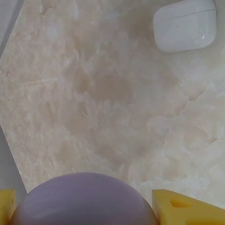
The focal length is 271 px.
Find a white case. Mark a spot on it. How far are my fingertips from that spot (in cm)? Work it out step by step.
Where the fingertips would meet: at (84, 204), depth ≈ 9.3 cm
White case: at (184, 25), depth ≈ 24.0 cm
Ahead = object depth - fingertip depth = 24.0 - 9.3 = 14.7 cm
Right of the fingertips ≈ 9.1 cm
Down from the fingertips ≈ -10.5 cm
Distance = √(ahead² + right² + down²) = √(14.7² + 9.1² + (-10.5)²) = 20.2 cm
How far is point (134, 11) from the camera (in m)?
0.30
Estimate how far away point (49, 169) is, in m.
0.53
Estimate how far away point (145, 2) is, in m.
0.29
